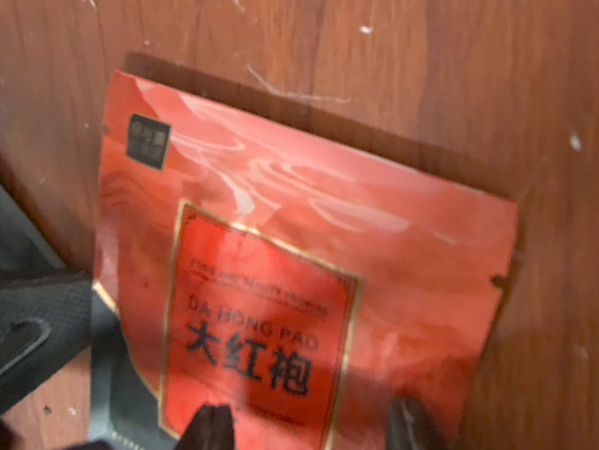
how far away is the spot at pixel (522,148) from the camera in this shot
Measure in mm. Digits only.
Answer: 79
How far away from the viewer does the spot at pixel (492,424) sit in mm? Digits only.
Answer: 97
dist the spot at pixel (201,115) to the spot at pixel (522,148) in mm? Digits only.
Answer: 57
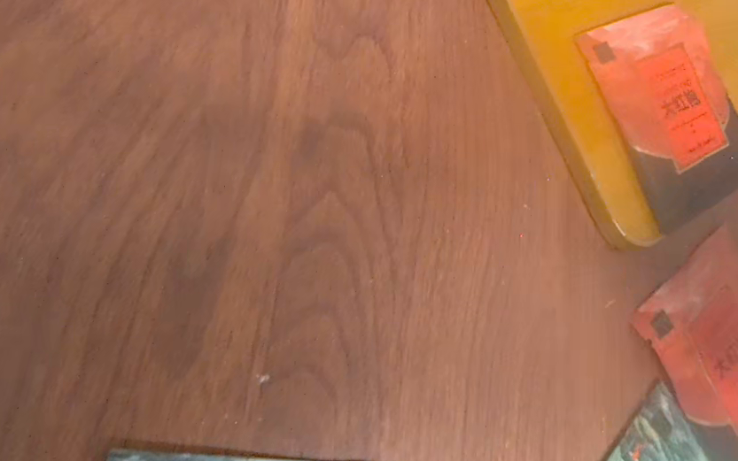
how far away is the spot at pixel (31,93) from the camera in this shot
Measure in mm. Digits only.
Answer: 183
How far away from the viewer does the spot at pixel (678,195) sit in mm? Digits only.
Answer: 237
dist the spot at pixel (529,34) to the spot at pixel (311,246) in mm? Digits only.
Answer: 117
